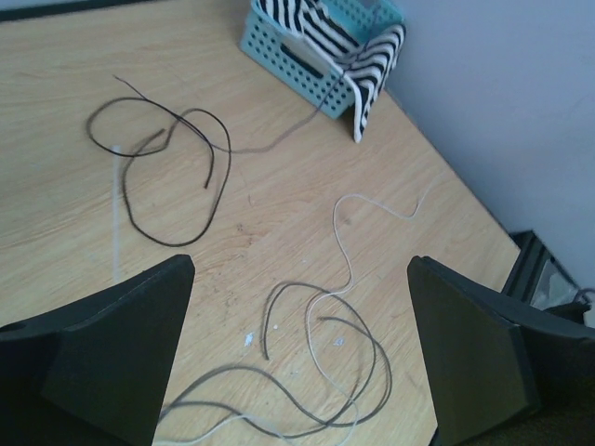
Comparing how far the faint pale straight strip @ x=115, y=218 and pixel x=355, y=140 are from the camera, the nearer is the faint pale straight strip @ x=115, y=218.
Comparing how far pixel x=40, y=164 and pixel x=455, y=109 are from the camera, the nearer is pixel x=40, y=164.
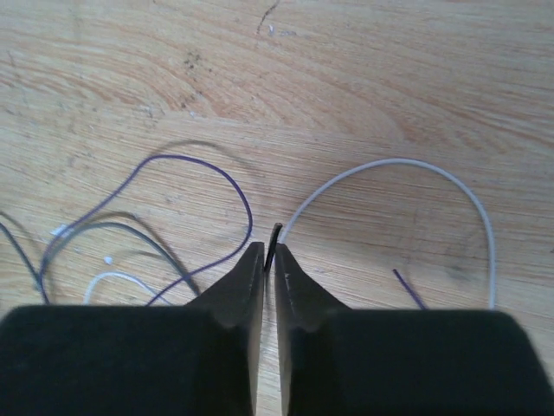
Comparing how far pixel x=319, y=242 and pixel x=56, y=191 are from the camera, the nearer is pixel x=319, y=242.
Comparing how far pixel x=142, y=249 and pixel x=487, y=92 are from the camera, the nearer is pixel x=487, y=92.
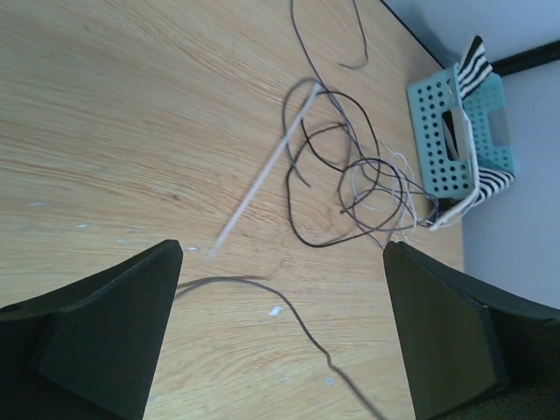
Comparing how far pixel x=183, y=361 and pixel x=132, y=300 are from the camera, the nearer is pixel x=132, y=300.
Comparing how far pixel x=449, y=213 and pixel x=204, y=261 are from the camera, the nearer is pixel x=204, y=261.
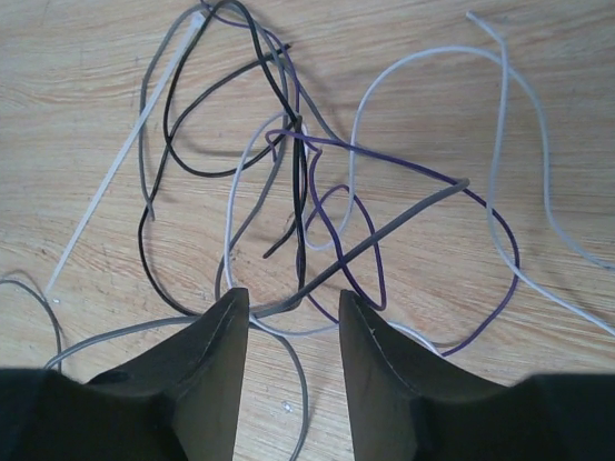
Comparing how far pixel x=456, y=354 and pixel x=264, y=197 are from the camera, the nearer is pixel x=456, y=354.
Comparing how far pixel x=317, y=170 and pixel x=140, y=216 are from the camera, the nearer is pixel x=317, y=170.
